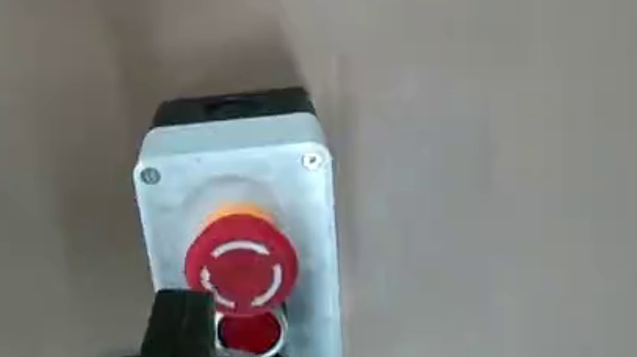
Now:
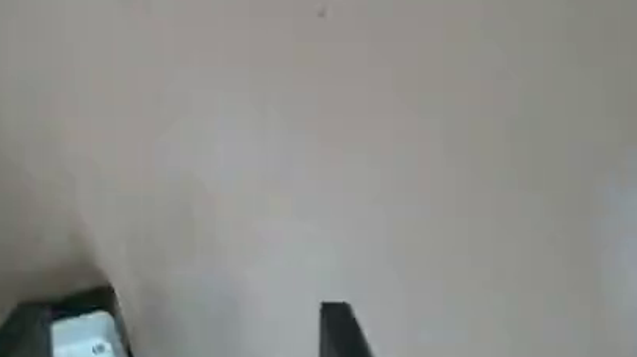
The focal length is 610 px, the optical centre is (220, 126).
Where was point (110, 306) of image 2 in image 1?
[314, 112]
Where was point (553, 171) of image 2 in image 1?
out of view
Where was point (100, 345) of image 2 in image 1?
[314, 155]
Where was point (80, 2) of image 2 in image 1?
out of view
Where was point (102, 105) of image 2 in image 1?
out of view
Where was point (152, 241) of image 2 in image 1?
[382, 29]
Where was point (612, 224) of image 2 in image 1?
out of view
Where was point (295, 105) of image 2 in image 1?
out of view
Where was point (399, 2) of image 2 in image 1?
out of view
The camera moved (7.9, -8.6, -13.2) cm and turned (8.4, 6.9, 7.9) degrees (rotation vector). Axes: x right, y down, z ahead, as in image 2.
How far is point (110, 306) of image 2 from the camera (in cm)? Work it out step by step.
Match in image 1: (314, 112)
Lens distortion: small
Without the rotation = (314, 112) rotated by (-8.4, -6.9, -7.9) degrees = (244, 194)
Shift in x = 244 − 110 = 134 px
Pixels from centre = 244 − 220 = 24 px
Depth = (focal length × move right − pixels from centre × move ahead) ÷ shift = (610 × 7.9 − 24 × (-13.2)) ÷ 134 = (4819 − (-316.8)) ÷ 134 = 5135.8 ÷ 134 = 38.3 cm
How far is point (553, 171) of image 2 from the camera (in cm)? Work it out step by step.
Match in image 1: out of view, so can't triangulate
Depth ≈ 43.0 cm
